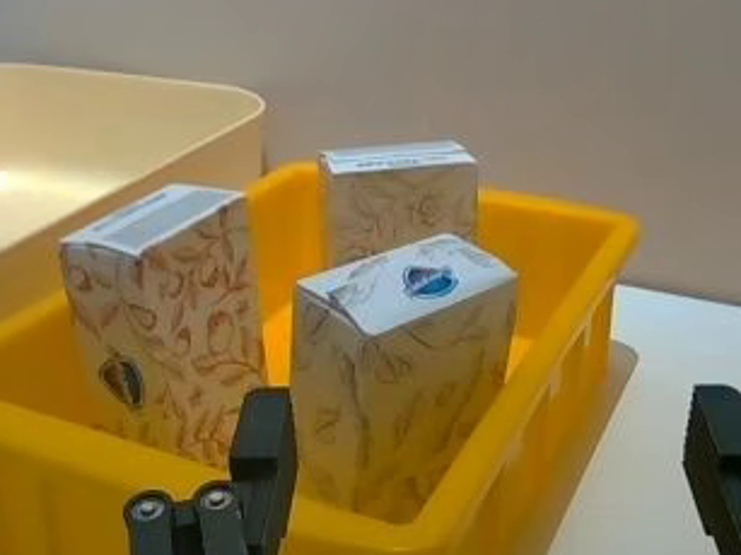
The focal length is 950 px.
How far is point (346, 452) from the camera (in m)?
0.28
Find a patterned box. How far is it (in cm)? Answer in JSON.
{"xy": [160, 276], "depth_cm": 30.8}
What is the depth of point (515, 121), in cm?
52.1
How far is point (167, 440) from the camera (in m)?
0.32
